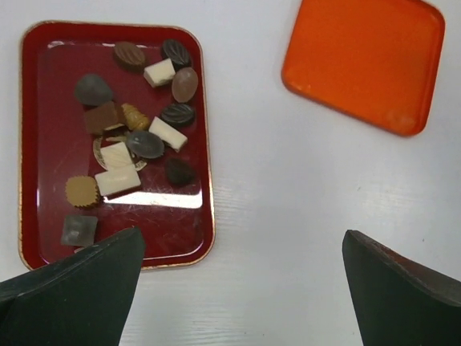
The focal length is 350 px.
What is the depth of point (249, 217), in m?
0.36
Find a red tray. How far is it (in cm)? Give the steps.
Location: (66, 50)
Edges: (20, 144), (207, 144)
Span in pixels = 207 - 20 = 187 px
Actual span ≈ 16.8 cm
Depth = focal length · actual span / span in pixels = 350 · 16.8 / 187 = 31.4 cm
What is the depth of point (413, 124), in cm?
41.8
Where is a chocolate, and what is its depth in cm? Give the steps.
Location: (93, 92)
Edges: (80, 79), (103, 103)
Span in pixels = √((103 - 80)² + (103 - 79)²) = 33 px
Actual span ≈ 2.9 cm
Depth = focal length · actual span / span in pixels = 350 · 2.9 / 33 = 30.8 cm
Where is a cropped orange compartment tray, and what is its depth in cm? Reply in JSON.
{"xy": [364, 48], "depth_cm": 41.8}
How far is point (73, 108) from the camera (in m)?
0.33
